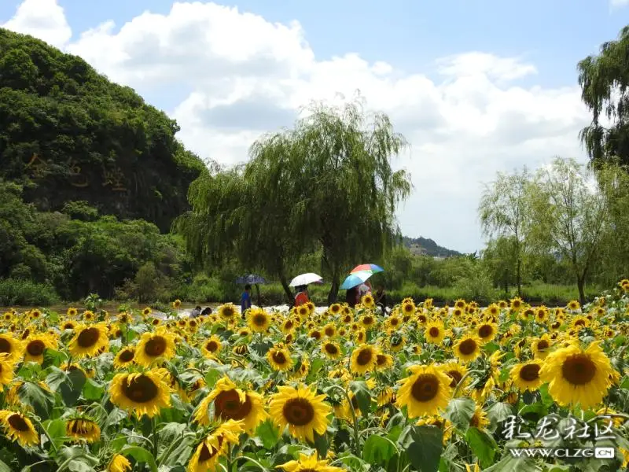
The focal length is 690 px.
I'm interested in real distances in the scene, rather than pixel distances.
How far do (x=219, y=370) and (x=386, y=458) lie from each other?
81cm

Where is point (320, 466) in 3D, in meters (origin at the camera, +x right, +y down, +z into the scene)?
(0.01, 0.43, 1.30)

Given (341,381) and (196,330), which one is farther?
(196,330)

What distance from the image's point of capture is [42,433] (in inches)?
67.7

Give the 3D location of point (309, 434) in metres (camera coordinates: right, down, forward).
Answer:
(-0.01, 0.49, 1.72)

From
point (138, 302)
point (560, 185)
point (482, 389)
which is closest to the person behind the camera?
point (482, 389)

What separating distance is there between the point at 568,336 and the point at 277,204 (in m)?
17.5

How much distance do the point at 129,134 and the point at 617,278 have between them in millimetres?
42087

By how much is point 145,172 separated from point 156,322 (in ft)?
171

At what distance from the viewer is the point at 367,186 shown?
19.9 metres

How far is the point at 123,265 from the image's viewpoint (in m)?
36.4

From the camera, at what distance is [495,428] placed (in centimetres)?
200

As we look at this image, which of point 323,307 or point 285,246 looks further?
point 323,307

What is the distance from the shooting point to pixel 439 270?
46875mm

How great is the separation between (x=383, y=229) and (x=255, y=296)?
564 inches

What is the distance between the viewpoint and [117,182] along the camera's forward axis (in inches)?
2068

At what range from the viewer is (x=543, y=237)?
75.7 ft

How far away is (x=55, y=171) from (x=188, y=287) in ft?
60.2

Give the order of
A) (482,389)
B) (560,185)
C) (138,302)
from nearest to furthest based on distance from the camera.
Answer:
1. (482,389)
2. (560,185)
3. (138,302)

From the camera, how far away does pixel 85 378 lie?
7.36 feet

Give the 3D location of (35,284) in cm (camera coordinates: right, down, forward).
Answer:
(-1336, 232, 3325)

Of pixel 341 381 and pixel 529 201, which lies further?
pixel 529 201

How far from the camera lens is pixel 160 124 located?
5953 cm
